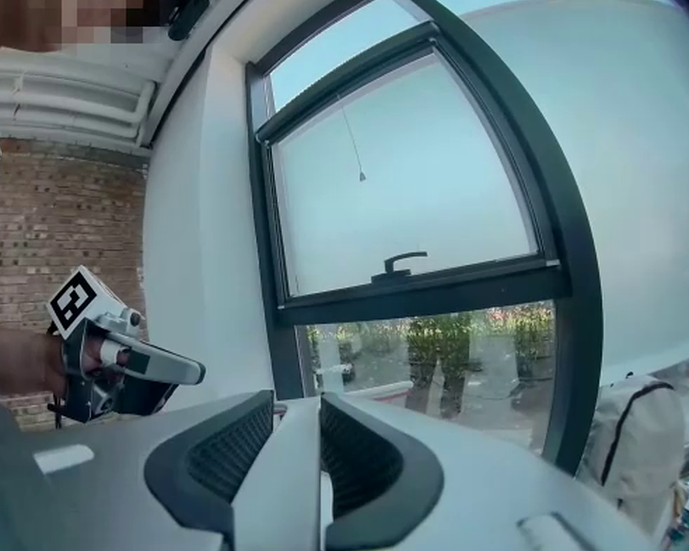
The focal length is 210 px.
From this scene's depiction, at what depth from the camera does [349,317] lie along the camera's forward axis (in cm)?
68.3

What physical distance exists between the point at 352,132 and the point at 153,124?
199.2cm

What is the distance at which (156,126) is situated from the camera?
4.130 feet

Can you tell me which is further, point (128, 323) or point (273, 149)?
point (273, 149)

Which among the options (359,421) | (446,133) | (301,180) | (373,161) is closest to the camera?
(359,421)

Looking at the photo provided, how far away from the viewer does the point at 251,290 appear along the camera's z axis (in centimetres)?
74.2

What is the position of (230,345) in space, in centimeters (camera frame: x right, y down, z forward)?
(-38.5, 24.0, 62.5)

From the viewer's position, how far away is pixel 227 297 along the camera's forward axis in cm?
65.5

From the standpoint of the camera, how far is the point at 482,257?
0.539 m

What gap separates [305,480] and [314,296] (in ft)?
2.262

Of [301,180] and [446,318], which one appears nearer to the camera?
[446,318]

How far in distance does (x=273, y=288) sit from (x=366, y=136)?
66.6 centimetres

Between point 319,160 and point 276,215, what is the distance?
0.285m

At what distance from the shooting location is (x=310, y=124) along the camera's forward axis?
828 millimetres

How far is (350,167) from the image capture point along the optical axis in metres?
0.735

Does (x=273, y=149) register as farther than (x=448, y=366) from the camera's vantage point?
Yes

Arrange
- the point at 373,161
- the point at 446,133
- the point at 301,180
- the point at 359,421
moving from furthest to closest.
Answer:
the point at 301,180, the point at 373,161, the point at 446,133, the point at 359,421

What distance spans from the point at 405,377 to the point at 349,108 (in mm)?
1027

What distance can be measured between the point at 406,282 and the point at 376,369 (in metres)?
0.369

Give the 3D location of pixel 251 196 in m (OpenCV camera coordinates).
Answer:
(-0.390, -0.347, 0.827)

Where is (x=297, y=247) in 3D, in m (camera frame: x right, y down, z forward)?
(-0.190, -0.117, 0.849)

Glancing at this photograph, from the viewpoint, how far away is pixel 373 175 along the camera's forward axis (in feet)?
2.276

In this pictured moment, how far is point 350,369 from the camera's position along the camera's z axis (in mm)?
804
